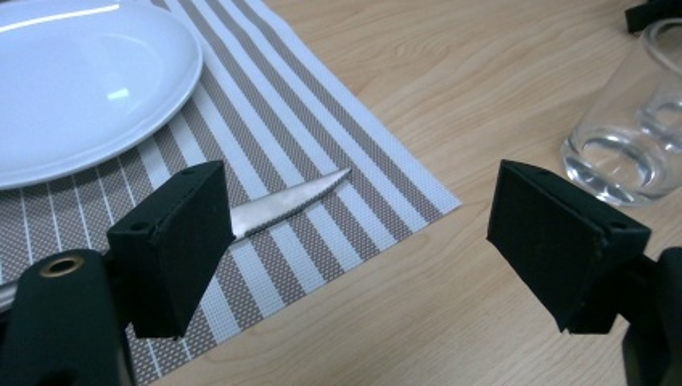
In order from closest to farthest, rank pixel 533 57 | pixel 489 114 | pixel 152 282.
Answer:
pixel 152 282 < pixel 489 114 < pixel 533 57

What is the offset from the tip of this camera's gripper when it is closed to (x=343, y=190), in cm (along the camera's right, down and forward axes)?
(-0.3, 0.3, 10.3)

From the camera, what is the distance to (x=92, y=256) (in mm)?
66

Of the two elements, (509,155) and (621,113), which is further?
(509,155)

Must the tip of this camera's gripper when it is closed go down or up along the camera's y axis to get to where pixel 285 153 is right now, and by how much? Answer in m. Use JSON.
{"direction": "up", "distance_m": 0.021}

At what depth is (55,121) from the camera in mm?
227

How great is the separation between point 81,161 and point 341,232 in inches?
5.96

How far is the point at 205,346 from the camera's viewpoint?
6.11 inches

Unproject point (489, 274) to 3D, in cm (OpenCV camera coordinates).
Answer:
(7.9, 4.3, 18.5)

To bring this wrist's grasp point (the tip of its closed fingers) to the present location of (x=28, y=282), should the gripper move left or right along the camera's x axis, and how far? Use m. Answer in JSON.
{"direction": "left", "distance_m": 0.059}

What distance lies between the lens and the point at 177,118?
9.37 inches

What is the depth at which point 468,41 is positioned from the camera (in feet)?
1.06

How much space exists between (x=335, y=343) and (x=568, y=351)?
0.11m

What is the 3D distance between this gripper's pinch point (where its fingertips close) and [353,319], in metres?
0.09

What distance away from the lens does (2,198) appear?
0.632 feet

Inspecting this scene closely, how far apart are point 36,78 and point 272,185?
7.82 inches

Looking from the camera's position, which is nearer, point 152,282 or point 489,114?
point 152,282

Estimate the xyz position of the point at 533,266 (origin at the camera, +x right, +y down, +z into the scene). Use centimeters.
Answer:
(4.7, 1.8, 8.5)

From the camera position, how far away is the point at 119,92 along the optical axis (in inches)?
9.71

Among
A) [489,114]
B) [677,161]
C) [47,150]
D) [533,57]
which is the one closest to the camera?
[677,161]

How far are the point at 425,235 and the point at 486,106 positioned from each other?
0.13m

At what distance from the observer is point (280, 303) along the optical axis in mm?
169

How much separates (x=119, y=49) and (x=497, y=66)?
1.024 ft

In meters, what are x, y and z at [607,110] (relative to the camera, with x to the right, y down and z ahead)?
(0.152, -0.048, 0.198)

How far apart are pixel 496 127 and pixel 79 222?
27.0cm

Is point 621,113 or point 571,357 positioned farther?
point 621,113

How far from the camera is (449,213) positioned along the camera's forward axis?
0.21m
